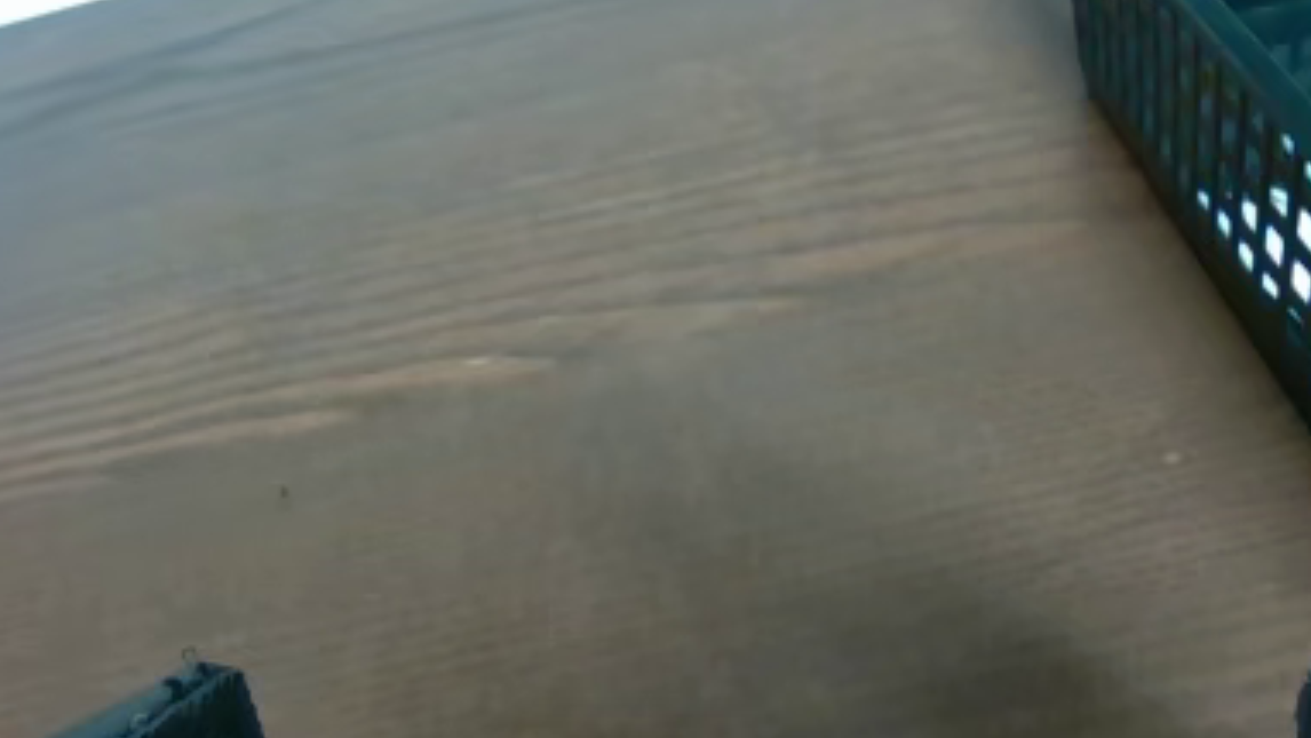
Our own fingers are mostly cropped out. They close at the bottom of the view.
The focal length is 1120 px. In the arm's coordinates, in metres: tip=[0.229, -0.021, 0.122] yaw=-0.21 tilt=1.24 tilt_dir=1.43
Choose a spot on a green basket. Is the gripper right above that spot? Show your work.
Green basket: at (1274, 94)
Spot straight below the gripper: below the image
Error right in the image ≈ 0.092 m
Error up in the image ≈ 0.142 m
Image right, in the arm's axes = (cos(yaw), sin(yaw)) = (cos(-0.21), sin(-0.21)) = (0.978, -0.208)
Image up, in the arm's axes = (-sin(yaw), cos(yaw)) = (0.208, 0.978)
Move = error right * image right + error up * image up = 0.092 * (0.978, -0.208) + 0.142 * (0.208, 0.978) = (0.120, 0.120) m
Target = tip + move = (0.229, -0.021) + (0.120, 0.120) = (0.349, 0.099) m
Length of the move = sqrt(0.120^2 + 0.120^2) = 0.170 m
Lined up (within 0.02 m)? 0.170 >= 0.02, so no
